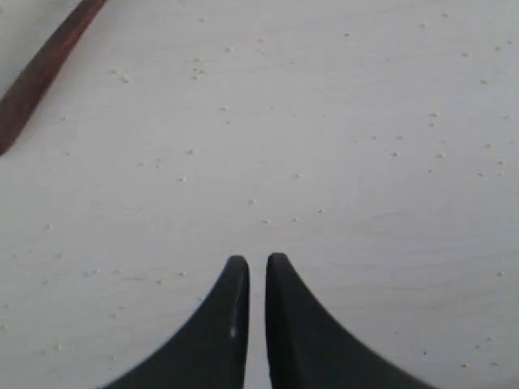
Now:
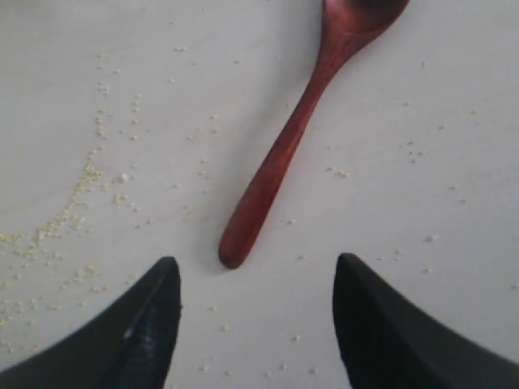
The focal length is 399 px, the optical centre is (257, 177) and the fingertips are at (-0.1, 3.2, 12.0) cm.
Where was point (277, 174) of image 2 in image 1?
[53, 67]
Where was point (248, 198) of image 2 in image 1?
[17, 88]
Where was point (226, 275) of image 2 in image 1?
out of view
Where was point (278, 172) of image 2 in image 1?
[54, 64]
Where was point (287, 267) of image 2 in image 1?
[52, 161]
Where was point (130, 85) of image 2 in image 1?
out of view
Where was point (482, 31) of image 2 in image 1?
out of view
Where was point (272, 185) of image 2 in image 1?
[41, 78]
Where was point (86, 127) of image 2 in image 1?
out of view
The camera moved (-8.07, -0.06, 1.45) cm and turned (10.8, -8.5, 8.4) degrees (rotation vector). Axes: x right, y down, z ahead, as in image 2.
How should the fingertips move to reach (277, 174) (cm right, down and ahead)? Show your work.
Same point in image 1: (53, 67)
Lens distortion: small
Corrected for the turn = (53, 67) rotated by (-10.8, 8.5, -8.4) degrees = (120, 173)
Shift in x = 120 − 277 = -157 px
Pixels from centre = 120 − 257 = -137 px
Depth = (focal length × move right − pixels from centre × move ahead) ÷ shift = (399 × (-8.07) − (-137) × 1.45) ÷ (-157) = (-3219.93 − (-198.65)) ÷ (-157) = -3021.28 ÷ (-157) = 19.2 cm
Right of the camera = (x − centre x) × depth ÷ focal length = (277 − 257) × 19.2 ÷ 399 = 1.0 cm
Down from the camera = (y − centre y) × depth ÷ focal length = (174 − 177) × 19.2 ÷ 399 = -0.1 cm
From the fingertips = (right, down, depth) − fingertips = (1.0, -0.1, 19.2) − (-0.1, 3.2, 12.0) = (1.1, -3.3, 7.2) cm
Between the fingers? no
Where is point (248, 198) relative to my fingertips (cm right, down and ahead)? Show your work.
Same point in image 1: (17, 88)
Lens distortion: small
Corrected for the turn = (17, 88) rotated by (-10.8, 8.5, -8.4) degrees = (90, 197)
Shift in x = 90 − 248 = -158 px
Pixels from centre = 90 − 257 = -167 px
Depth = (focal length × move right − pixels from centre × move ahead) ÷ shift = (399 × (-8.07) − (-167) × 1.45) ÷ (-158) = (-3219.93 − (-242.15)) ÷ (-158) = -2977.78 ÷ (-158) = 18.8 cm
Right of the camera = (x − centre x) × depth ÷ focal length = (248 − 257) × 18.8 ÷ 399 = -0.4 cm
Down from the camera = (y − centre y) × depth ÷ focal length = (198 − 177) × 18.8 ÷ 399 = 1.0 cm
From the fingertips = (right, down, depth) − fingertips = (-0.4, 1.0, 18.8) − (-0.1, 3.2, 12.0) = (-0.3, -2.2, 6.8) cm
Between the fingers? no
